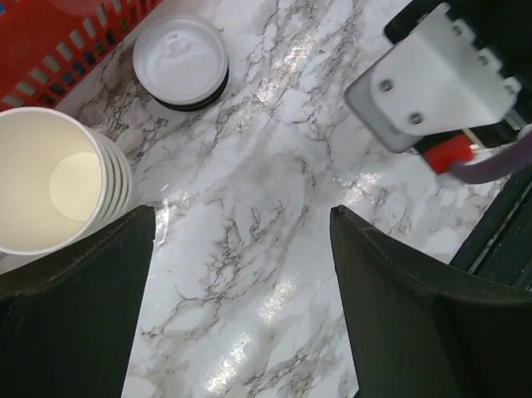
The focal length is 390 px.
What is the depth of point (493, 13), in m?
0.193
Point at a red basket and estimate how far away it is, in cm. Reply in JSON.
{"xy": [49, 1], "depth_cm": 25.7}
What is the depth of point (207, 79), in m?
0.391
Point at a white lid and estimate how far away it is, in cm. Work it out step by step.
Pixel: (180, 56)
Edges: (135, 72), (225, 49)
Size in the image = √((225 − 135)² + (72 − 49)²) = 93 px
Actual size ≈ 9.2 cm
Depth = focal length × actual size / size in the image = 390 × 9.2 / 93 = 38.6 cm
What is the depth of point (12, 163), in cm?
26.5
